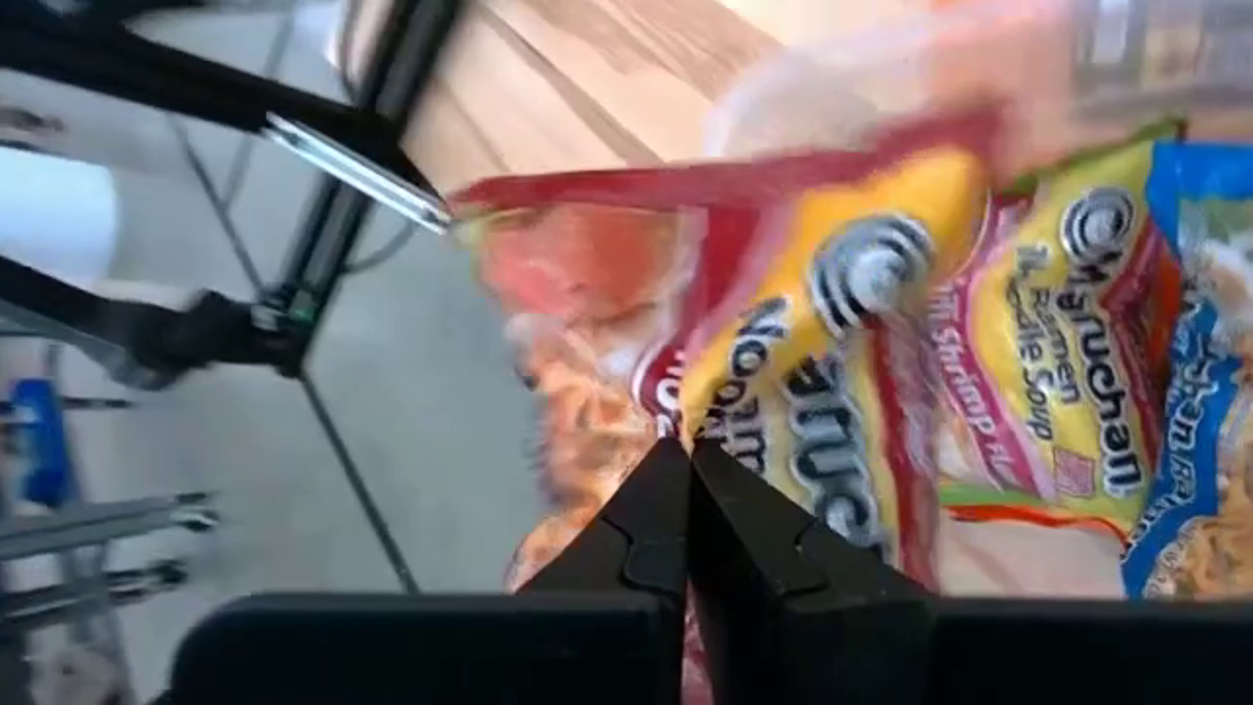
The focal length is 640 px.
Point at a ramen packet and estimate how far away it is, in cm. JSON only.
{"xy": [1054, 306], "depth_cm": 18.9}
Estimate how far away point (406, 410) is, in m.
2.032
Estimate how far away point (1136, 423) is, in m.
0.189
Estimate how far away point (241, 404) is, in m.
2.763
